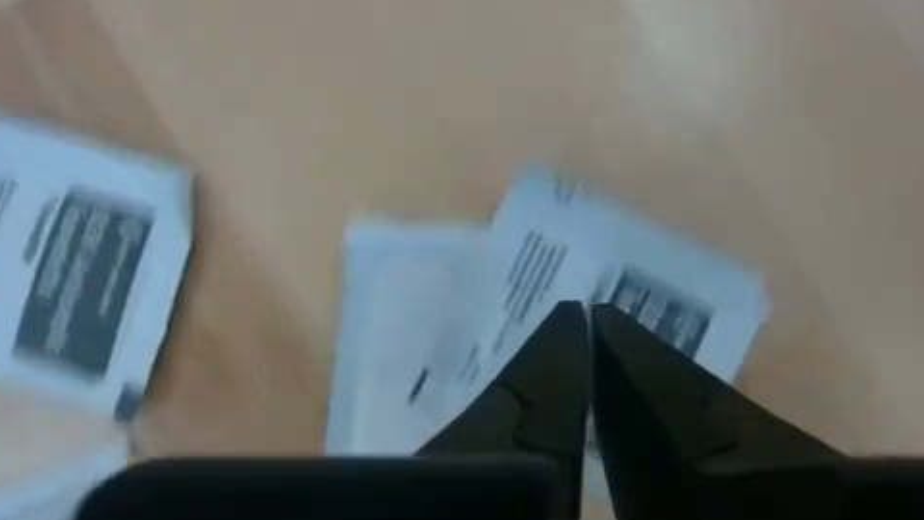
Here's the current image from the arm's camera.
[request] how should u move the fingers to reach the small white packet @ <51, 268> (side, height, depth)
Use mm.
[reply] 99 to the left; 8 up; 8 forward
